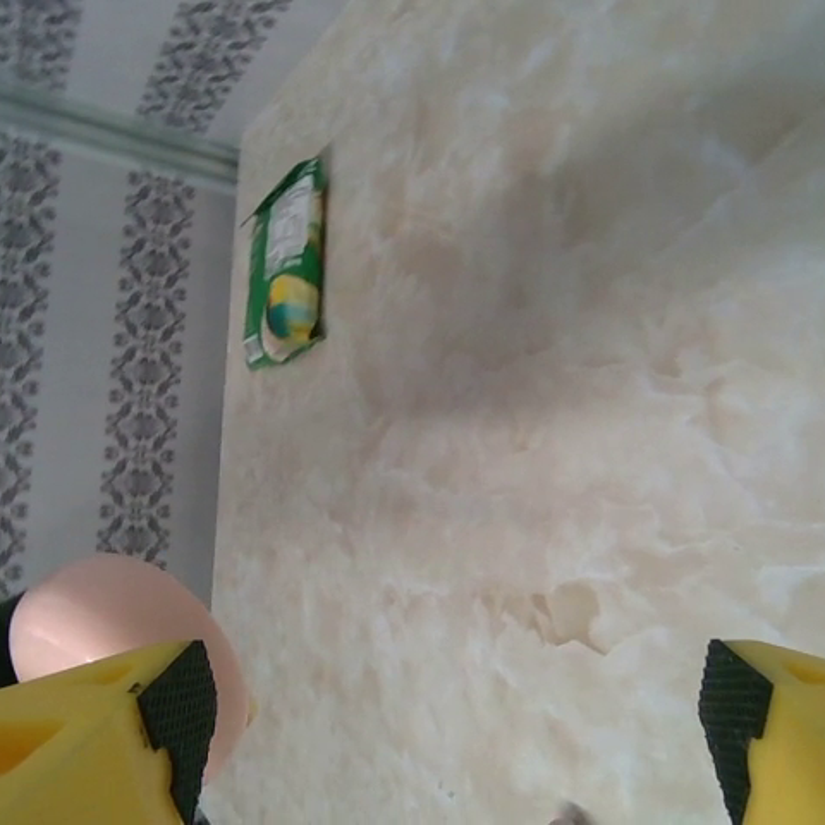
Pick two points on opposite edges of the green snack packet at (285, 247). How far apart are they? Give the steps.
True span ≈ 14.7 cm
Edge pixels: (284, 362), (286, 176)
Span in the image = √((286 - 284)² + (362 - 176)²) = 186 px
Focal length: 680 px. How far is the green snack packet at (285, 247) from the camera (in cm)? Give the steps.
Depth = focal length · true span / span in the image = 680 · 14.7 / 186 = 53.7 cm
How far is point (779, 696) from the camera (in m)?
0.07
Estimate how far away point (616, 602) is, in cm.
25.9
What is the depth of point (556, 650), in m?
0.28
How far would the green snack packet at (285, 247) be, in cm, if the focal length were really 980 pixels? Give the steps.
Depth = focal length · true span / span in the image = 980 · 14.7 / 186 = 77.5 cm
